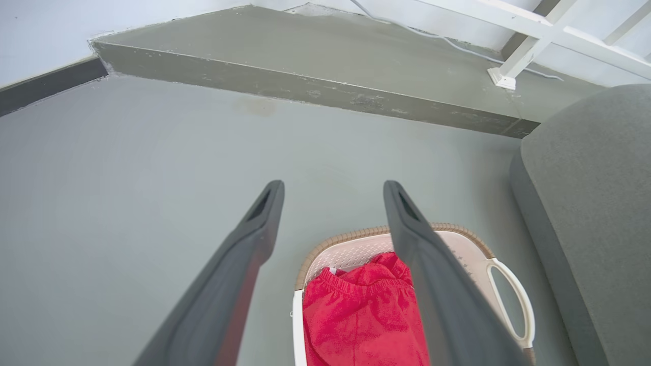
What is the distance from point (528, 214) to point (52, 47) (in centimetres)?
99.1

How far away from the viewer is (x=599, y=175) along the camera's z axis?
0.383 meters

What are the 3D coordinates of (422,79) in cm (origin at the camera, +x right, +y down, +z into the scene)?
(25.4, -24.8, 64.1)

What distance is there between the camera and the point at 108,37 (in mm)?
478

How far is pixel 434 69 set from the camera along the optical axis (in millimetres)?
679

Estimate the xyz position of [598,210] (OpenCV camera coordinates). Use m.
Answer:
(0.441, 0.058, 0.377)

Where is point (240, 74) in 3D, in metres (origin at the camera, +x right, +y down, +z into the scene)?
(-0.185, -0.220, 0.545)

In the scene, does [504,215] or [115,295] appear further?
[504,215]

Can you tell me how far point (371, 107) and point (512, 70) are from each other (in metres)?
0.448

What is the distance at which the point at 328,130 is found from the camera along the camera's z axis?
58.4 centimetres

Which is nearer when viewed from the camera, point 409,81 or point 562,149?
point 562,149

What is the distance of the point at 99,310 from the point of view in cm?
33.4

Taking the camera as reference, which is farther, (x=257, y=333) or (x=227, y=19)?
(x=227, y=19)

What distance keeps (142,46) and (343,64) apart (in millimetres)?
428

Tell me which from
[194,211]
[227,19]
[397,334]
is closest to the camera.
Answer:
[397,334]

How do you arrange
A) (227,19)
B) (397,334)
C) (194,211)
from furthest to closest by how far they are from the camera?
1. (227,19)
2. (194,211)
3. (397,334)

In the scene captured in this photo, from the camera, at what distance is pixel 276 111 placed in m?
0.581

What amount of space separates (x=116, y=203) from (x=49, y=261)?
0.118 meters

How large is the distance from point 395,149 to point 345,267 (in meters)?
0.320

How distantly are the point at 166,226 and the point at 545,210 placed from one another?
692 mm

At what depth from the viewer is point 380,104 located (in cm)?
61.7

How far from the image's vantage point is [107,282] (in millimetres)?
352

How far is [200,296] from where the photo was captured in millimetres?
61
